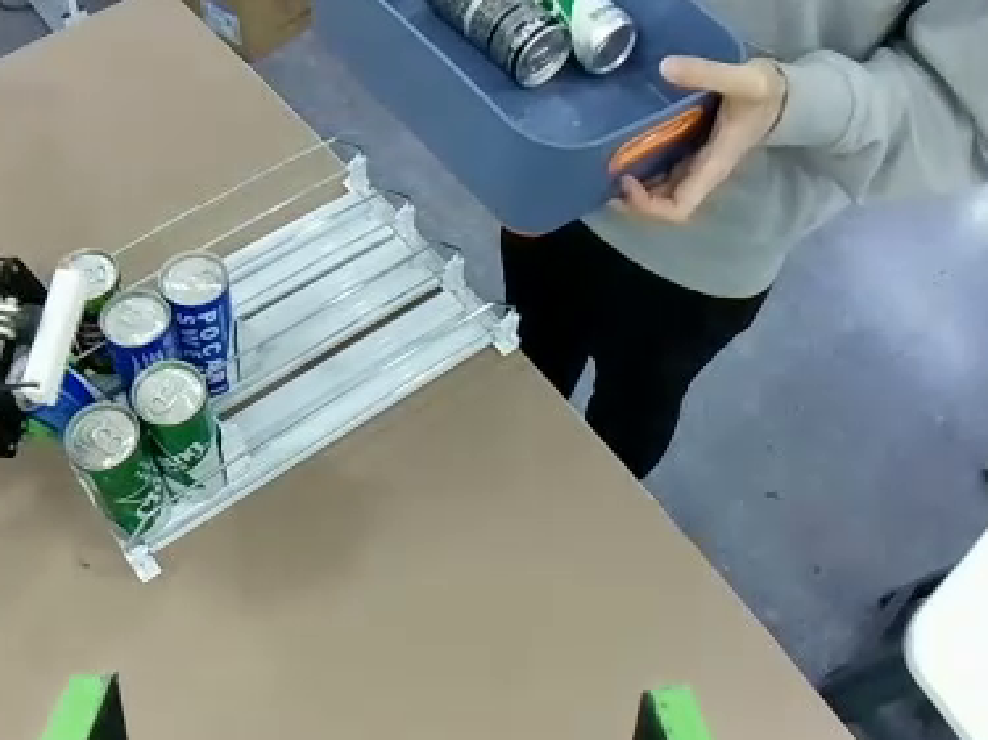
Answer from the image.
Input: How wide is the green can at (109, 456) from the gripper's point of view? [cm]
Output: 4.9 cm
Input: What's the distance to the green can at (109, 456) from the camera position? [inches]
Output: 24.4 in
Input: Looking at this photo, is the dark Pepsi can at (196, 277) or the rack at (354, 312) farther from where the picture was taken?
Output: the rack
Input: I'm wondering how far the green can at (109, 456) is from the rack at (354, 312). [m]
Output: 0.295 m
